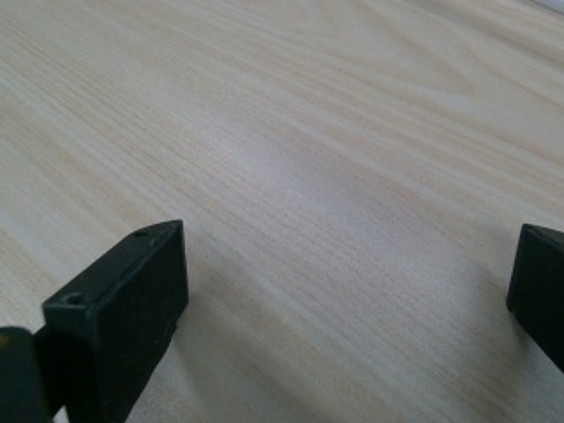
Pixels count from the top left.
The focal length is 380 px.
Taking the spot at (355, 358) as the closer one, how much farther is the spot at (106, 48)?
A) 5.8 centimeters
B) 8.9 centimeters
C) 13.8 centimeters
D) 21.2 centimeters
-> A
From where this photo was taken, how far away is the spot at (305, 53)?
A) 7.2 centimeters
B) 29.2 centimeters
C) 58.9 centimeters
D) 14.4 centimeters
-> D
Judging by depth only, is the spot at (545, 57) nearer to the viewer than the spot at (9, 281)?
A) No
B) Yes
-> A
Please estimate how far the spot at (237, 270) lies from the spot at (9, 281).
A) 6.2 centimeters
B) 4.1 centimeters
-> A
